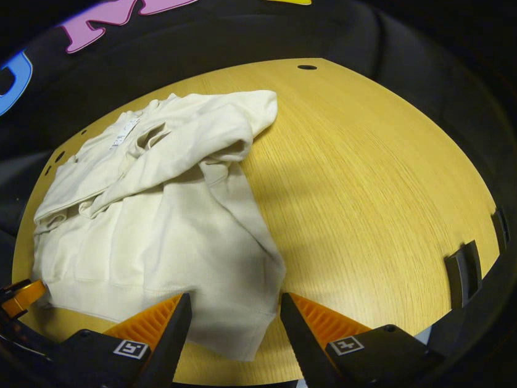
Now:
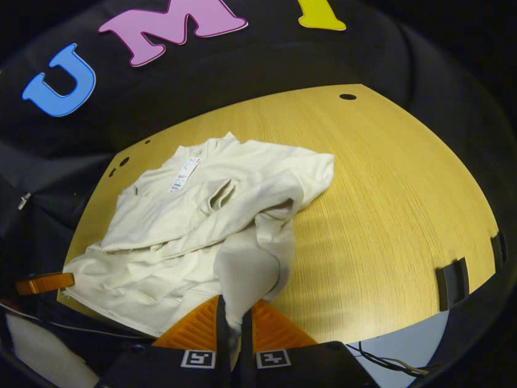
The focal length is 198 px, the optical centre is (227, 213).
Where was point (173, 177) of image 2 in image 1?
[111, 140]
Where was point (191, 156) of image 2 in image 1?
[131, 118]
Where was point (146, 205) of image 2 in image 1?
[83, 169]
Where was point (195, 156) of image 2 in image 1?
[136, 117]
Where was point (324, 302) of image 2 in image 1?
[290, 239]
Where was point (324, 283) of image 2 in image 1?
[284, 214]
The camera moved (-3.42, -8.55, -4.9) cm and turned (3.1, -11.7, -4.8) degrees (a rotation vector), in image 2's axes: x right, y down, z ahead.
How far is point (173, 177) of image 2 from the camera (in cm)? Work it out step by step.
In image 1: (111, 140)
Lens distortion: too large to triangulate
Depth by eye ~ 47.4 cm
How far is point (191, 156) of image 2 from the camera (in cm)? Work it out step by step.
In image 1: (131, 118)
Lens distortion: too large to triangulate
Depth by eye ~ 48.7 cm
